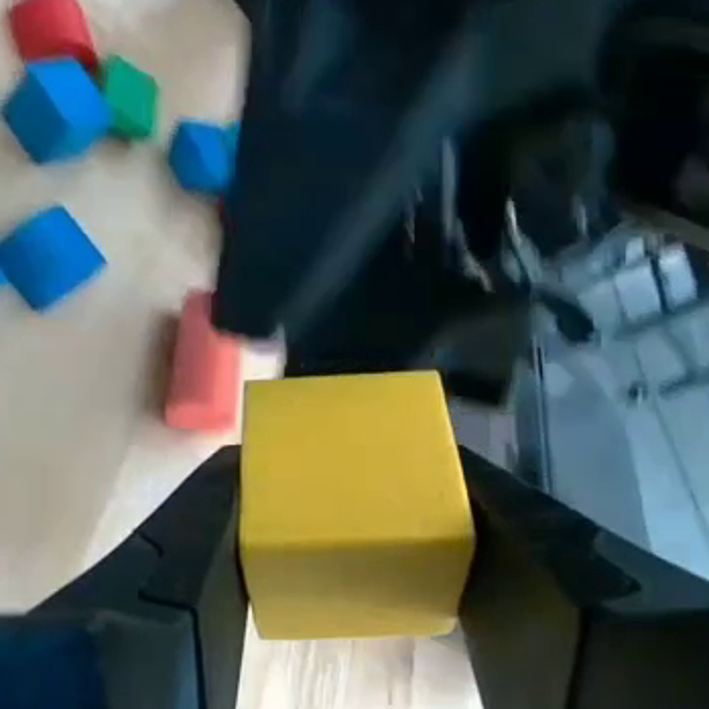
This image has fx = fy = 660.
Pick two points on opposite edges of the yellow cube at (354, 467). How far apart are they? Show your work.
Physical span ≈ 4.1 cm
Edge pixels: (351, 373), (360, 637)
Span in pixels = √((360 − 351)² + (637 − 373)²) = 264 px
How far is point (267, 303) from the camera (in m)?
0.094
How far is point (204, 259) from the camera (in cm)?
34.3
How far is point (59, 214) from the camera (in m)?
0.258
